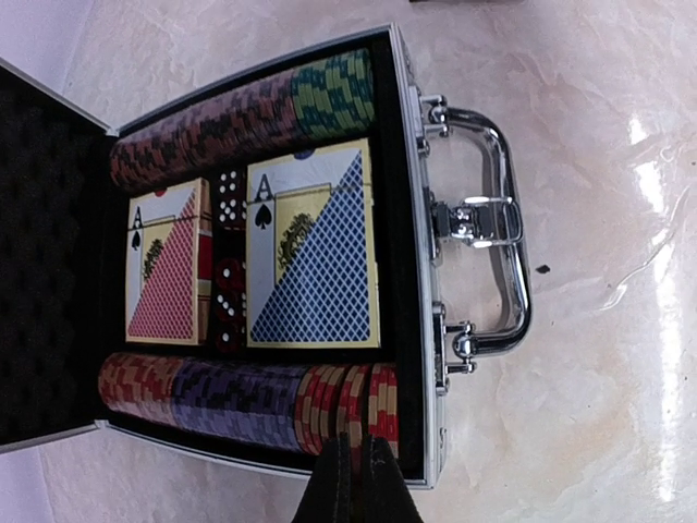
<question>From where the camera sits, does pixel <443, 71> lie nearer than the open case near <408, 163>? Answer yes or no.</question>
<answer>No</answer>
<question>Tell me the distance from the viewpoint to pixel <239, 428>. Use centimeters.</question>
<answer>14.7cm</answer>
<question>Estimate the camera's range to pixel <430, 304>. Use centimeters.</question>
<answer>13.7cm</answer>
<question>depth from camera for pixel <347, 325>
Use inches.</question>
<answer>6.1in</answer>
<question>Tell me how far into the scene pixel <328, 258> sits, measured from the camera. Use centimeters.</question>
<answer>16.2cm</answer>
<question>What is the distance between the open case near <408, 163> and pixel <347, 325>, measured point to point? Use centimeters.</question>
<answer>6.9cm</answer>
